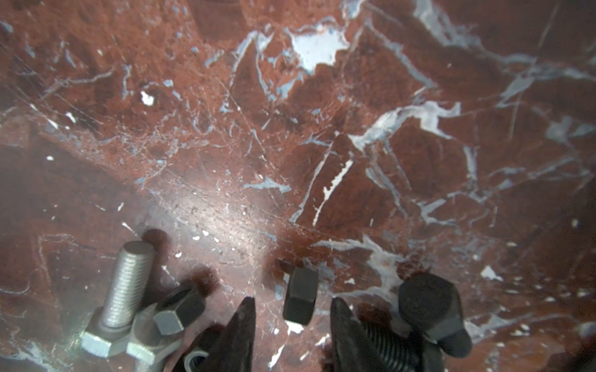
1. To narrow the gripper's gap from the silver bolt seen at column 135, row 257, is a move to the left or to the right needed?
left
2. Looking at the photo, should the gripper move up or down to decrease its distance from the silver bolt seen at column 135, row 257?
up
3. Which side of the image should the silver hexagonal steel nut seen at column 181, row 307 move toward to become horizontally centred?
right
